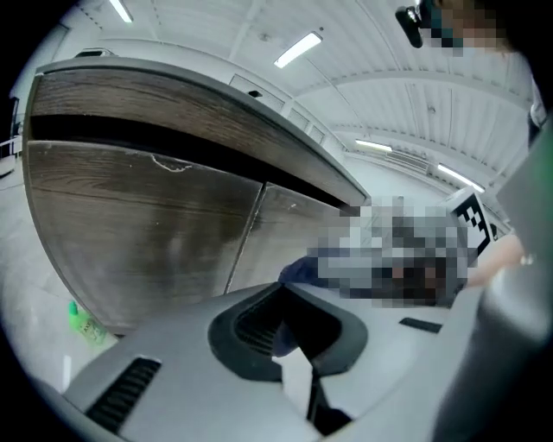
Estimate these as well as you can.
Quick one: depth of the cabinet doors at x=164, y=232?
(1) 15 cm
(2) 26 cm
(1) 15 cm
Quick one: depth of point x=340, y=155?
(1) 461 cm
(2) 281 cm
(3) 1238 cm
(4) 755 cm
(1) 461 cm
Quick one: depth of point x=309, y=174?
(1) 22 cm
(2) 32 cm
(3) 16 cm
(1) 22 cm
Quick one: depth of point x=271, y=137?
(1) 31 cm
(2) 8 cm
(3) 61 cm
(4) 16 cm
(4) 16 cm
Quick one: depth of point x=384, y=148?
(1) 187 cm
(2) 269 cm
(3) 130 cm
(2) 269 cm
Quick one: depth of point x=242, y=187?
(1) 18 cm
(2) 13 cm
(1) 18 cm
